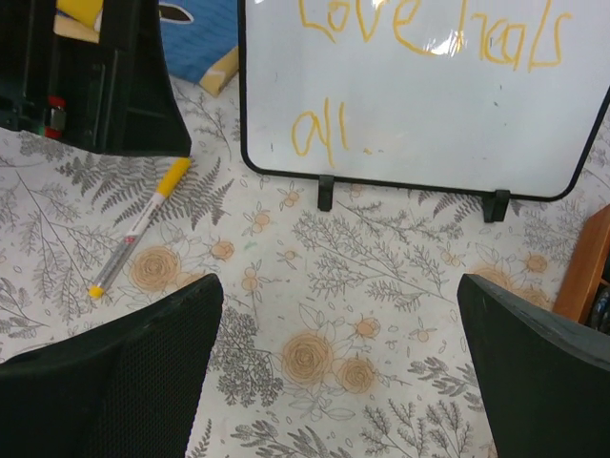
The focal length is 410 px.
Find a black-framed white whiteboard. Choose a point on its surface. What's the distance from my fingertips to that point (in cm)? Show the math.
Where the fingertips would meet: at (342, 284), depth ≈ 14.9 cm
Black-framed white whiteboard: at (451, 114), depth ≈ 33.7 cm
Forward = object depth − fingertip depth = 33.7 − 14.9 = 18.8 cm
Right of the fingertips ≈ 8.8 cm
Down from the fingertips ≈ -11.6 cm
Total distance = √(forward² + right² + down²) = √(18.8² + 8.8² + (-11.6)²) = 23.8 cm
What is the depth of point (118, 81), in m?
0.191
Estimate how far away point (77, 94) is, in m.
0.197
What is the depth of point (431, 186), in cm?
37.1
